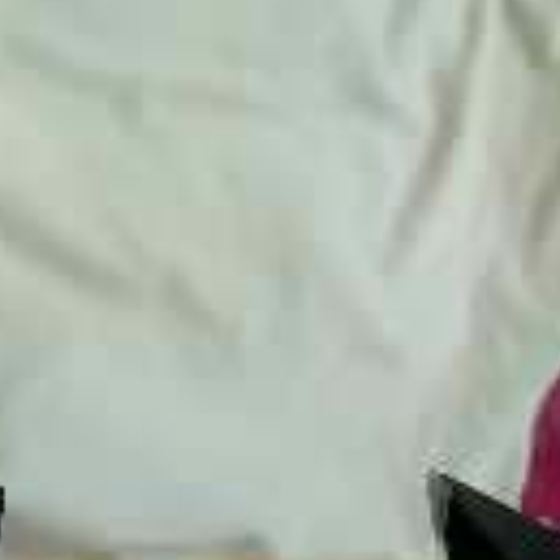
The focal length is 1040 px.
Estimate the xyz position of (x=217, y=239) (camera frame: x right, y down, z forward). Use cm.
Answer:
(-2.5, -1.6, 41.4)

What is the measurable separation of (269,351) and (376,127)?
0.374 ft

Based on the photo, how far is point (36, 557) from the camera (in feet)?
1.218

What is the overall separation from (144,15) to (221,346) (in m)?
0.131

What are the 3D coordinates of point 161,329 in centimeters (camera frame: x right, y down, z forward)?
(-4.6, 1.9, 39.9)

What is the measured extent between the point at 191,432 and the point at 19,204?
11.3 centimetres

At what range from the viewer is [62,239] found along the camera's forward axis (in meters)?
0.368

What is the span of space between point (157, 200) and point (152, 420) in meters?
0.084

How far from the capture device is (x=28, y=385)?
35.8 centimetres

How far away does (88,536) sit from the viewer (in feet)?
1.237

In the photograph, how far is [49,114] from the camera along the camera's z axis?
370 millimetres

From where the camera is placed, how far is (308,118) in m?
0.445

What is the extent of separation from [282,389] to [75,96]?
0.149 metres

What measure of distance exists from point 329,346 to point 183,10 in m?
0.153

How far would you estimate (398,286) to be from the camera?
18.72 inches

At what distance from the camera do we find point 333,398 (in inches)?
17.97

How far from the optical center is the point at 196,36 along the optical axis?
407mm

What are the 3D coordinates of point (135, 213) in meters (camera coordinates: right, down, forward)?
(-0.054, -0.025, 0.389)
